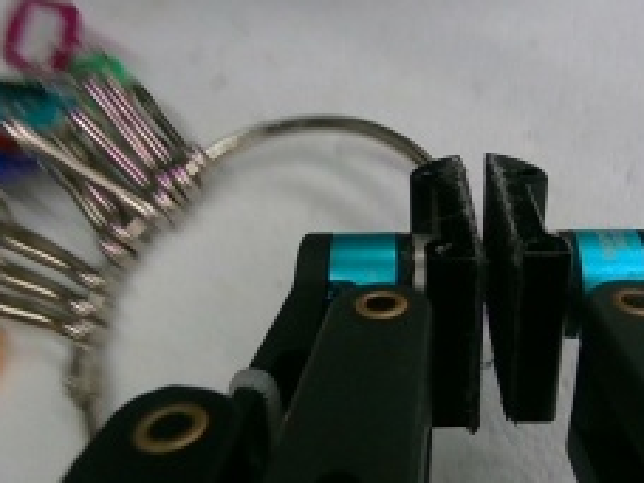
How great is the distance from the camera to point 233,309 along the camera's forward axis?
13.3 cm

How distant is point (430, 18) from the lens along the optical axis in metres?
0.168

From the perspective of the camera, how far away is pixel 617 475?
6.7 cm

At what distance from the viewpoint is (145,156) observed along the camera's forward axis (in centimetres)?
14.9

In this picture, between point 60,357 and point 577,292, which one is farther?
point 60,357

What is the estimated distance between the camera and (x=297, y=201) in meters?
0.144

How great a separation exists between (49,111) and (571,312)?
4.93 inches

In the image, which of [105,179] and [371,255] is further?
[105,179]

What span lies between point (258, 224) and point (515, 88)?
0.072 metres

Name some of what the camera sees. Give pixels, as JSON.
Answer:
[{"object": "ring", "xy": [306, 125]}]

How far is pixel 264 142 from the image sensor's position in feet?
0.513

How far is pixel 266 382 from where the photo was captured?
0.073 metres

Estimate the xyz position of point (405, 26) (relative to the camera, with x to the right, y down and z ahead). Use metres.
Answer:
(0.023, -0.060, 0.169)

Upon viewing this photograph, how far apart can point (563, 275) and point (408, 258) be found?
23 millimetres

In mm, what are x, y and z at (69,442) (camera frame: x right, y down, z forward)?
(-48, 38, 126)

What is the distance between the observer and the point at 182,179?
0.149 meters

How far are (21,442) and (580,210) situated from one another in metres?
0.122

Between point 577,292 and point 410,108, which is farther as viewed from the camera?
point 410,108
